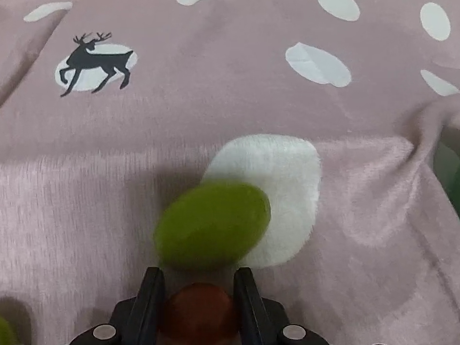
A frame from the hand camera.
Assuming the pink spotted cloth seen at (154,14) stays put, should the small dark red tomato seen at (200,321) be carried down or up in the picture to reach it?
up
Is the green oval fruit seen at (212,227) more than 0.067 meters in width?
no
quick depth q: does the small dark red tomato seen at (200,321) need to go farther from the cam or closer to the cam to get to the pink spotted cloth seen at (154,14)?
farther
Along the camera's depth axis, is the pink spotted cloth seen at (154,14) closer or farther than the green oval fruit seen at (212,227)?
farther
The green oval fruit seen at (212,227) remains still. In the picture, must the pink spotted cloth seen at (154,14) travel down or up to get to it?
down
